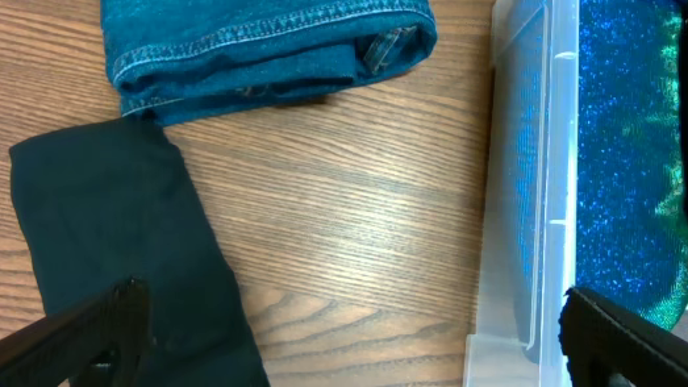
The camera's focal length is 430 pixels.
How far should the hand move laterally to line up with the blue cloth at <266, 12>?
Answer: For the blue cloth at <266, 12>: 5cm to the left.
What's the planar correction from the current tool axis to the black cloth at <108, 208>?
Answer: The sideways and vertical offset from the gripper's axis to the black cloth at <108, 208> is 15cm to the left and 7cm down.
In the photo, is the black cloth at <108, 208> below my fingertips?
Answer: No.
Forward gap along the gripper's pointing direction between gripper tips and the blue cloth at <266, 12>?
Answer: It's 20cm.
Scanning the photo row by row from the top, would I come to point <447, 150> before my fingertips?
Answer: Yes.
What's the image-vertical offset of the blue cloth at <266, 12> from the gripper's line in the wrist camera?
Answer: 3cm up.
